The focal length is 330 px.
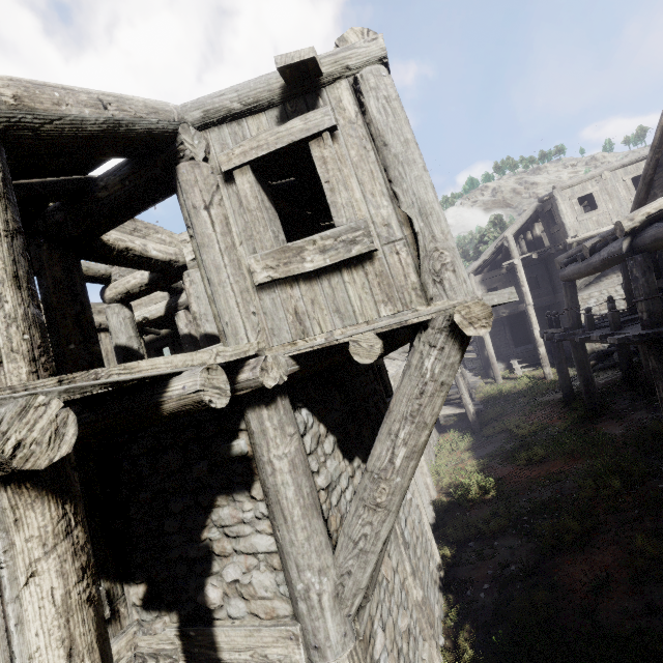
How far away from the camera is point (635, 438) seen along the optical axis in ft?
30.7

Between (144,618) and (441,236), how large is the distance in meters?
5.46

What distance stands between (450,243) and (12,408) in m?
3.07

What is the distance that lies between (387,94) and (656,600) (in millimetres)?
7808

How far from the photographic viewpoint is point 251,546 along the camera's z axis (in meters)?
3.55

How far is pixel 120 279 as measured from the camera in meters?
7.34

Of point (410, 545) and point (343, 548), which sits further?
point (410, 545)

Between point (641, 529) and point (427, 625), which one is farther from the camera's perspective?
point (641, 529)

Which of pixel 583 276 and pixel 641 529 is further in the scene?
pixel 583 276

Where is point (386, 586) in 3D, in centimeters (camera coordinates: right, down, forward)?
(78, 360, 467)

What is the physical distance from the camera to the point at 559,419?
13219mm

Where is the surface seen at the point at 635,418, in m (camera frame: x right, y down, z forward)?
(9.52, 2.71, 10.38)

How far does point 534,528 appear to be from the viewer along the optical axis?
781 centimetres

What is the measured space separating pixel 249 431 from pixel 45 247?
146 inches

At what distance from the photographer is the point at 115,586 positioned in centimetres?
396

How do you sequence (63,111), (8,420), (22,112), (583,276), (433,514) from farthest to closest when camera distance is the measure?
(583,276), (433,514), (63,111), (22,112), (8,420)

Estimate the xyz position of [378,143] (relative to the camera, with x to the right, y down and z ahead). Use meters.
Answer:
(0.45, -1.78, 3.13)

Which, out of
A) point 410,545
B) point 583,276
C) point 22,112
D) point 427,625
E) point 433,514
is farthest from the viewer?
point 583,276

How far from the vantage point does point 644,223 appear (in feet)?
25.1

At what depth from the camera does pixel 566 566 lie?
638cm

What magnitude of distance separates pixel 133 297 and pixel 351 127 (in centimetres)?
632

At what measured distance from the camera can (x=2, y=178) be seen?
69.8 inches

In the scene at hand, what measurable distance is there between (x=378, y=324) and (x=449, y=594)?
24.1 feet
